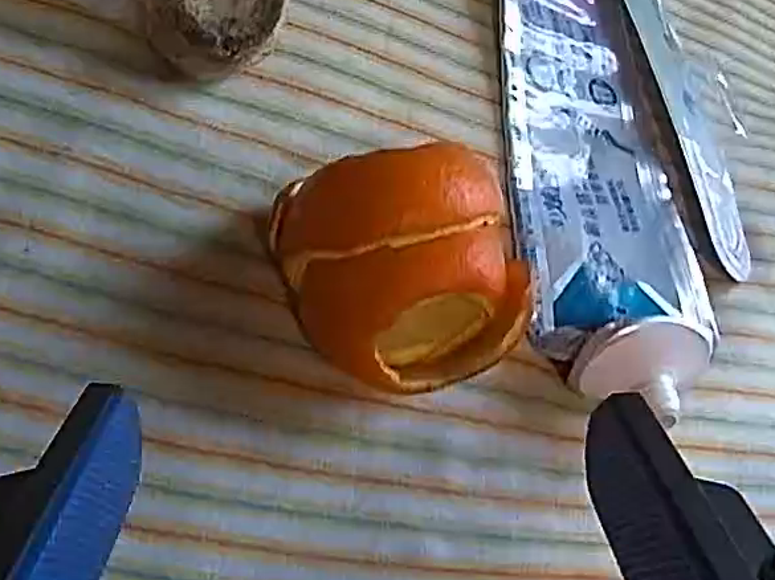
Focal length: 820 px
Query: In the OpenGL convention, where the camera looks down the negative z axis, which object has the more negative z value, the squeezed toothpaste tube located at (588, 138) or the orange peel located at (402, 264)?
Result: the squeezed toothpaste tube
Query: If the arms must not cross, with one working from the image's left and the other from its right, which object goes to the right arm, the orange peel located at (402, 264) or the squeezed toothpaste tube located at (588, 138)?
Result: the squeezed toothpaste tube
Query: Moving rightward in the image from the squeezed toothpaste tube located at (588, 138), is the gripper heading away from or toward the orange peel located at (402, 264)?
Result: away from
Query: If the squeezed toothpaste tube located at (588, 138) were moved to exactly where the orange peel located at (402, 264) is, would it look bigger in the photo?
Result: yes
